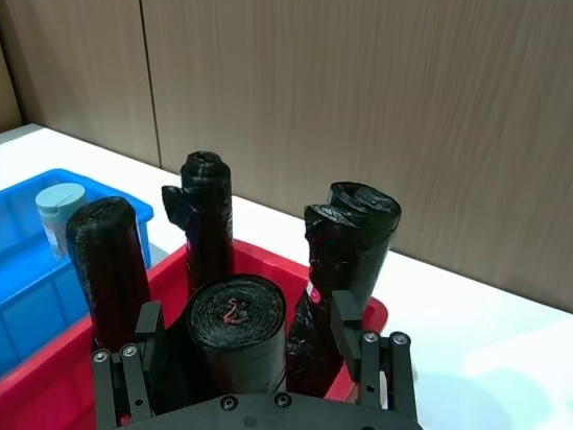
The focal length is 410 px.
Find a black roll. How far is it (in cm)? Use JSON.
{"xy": [101, 232], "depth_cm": 23.3}
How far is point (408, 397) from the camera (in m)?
0.116
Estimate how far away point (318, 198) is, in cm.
50.4
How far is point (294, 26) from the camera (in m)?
0.434
